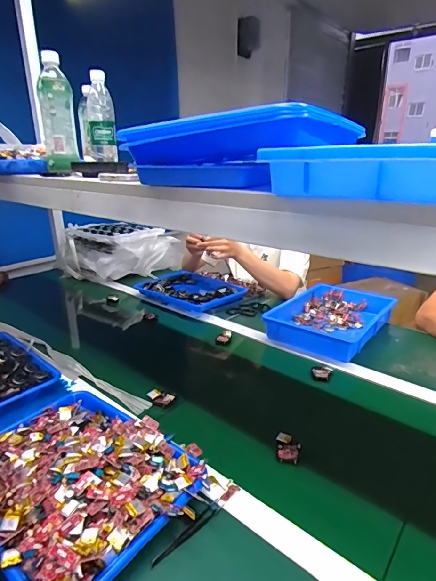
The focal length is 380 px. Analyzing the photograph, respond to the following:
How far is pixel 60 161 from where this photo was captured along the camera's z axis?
711 mm

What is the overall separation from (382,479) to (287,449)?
74.3cm

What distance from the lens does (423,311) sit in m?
0.995

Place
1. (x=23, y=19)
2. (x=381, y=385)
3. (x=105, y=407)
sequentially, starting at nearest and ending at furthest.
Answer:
1. (x=105, y=407)
2. (x=381, y=385)
3. (x=23, y=19)

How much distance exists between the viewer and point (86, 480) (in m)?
0.471

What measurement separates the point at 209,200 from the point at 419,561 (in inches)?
19.99

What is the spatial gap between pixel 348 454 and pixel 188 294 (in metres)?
0.717

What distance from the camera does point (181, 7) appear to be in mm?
2079

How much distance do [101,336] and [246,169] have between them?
4.079ft

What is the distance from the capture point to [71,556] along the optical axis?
397mm

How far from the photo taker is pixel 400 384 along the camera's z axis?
764 mm

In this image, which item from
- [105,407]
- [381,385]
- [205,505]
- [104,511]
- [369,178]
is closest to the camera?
[369,178]

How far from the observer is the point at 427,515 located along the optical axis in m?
1.038

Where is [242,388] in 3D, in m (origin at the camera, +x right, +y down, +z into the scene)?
(0.090, 0.357, 1.370)

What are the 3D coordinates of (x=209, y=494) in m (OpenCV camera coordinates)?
(-0.011, 0.283, 0.523)

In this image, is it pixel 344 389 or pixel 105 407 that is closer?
pixel 105 407

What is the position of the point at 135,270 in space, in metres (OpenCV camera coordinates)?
(-0.303, -0.072, 1.387)

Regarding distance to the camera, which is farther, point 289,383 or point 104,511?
point 289,383

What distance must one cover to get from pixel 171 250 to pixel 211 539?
1.145 metres

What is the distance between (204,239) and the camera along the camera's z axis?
1.151m

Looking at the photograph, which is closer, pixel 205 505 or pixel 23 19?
pixel 205 505

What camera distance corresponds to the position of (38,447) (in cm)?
54.2

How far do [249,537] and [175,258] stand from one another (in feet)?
3.669
